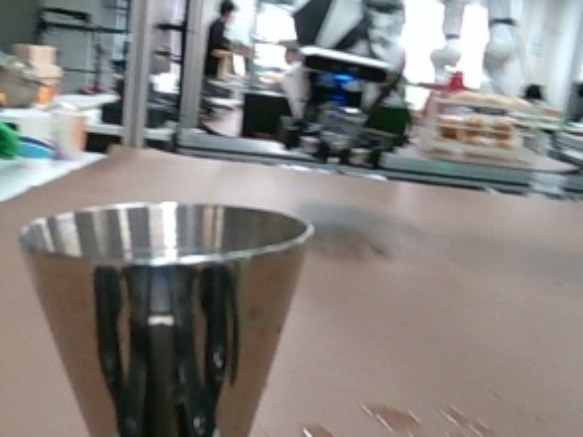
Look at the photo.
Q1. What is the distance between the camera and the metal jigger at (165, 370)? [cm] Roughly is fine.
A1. 10 cm.

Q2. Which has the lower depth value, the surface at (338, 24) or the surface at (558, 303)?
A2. The surface at (558, 303).

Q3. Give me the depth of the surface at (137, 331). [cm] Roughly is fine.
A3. 10 cm.

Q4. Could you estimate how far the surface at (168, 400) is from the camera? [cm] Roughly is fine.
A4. 11 cm.

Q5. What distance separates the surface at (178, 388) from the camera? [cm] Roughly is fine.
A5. 11 cm.

